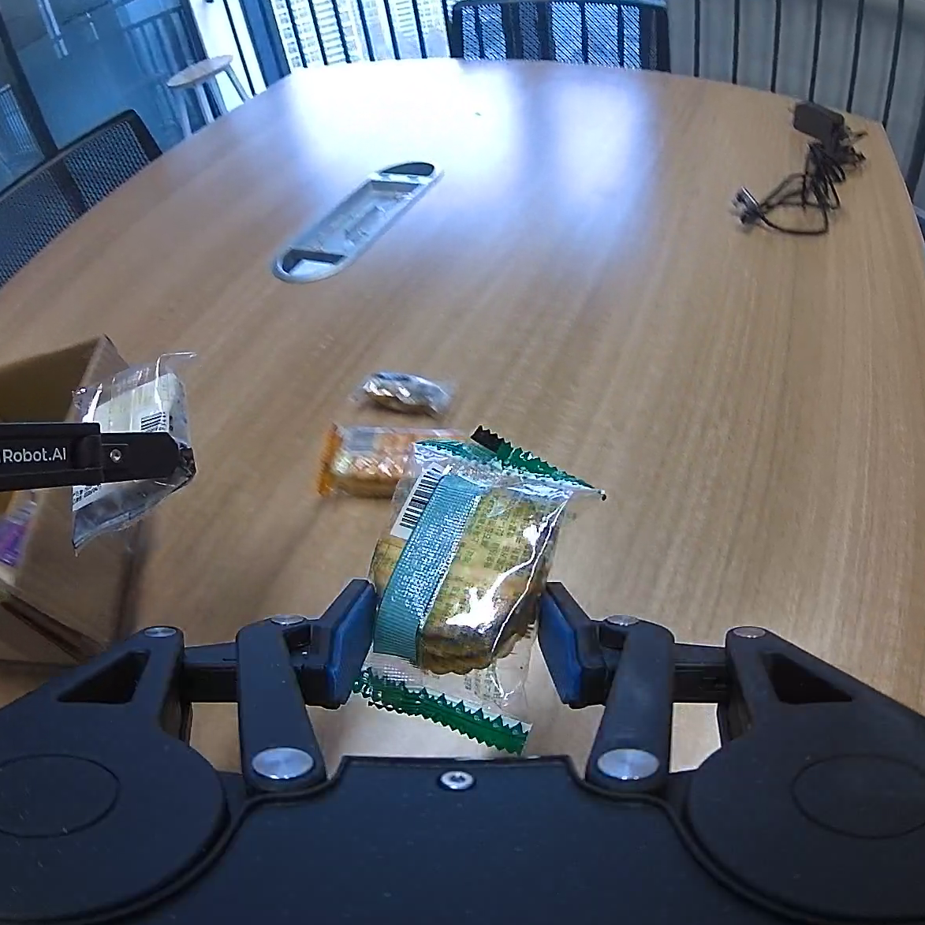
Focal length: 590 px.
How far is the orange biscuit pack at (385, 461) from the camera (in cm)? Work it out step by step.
Actual size ≈ 4.4 cm
Endpoints: (384, 499), (386, 428)
Apparent size = √((386 - 384)² + (499 - 428)²) = 71 px
Depth = focal length · actual size / apparent size = 590 · 4.4 / 71 = 36.6 cm
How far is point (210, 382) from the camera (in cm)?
45.9
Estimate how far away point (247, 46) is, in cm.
201.6
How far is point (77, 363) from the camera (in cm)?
36.5
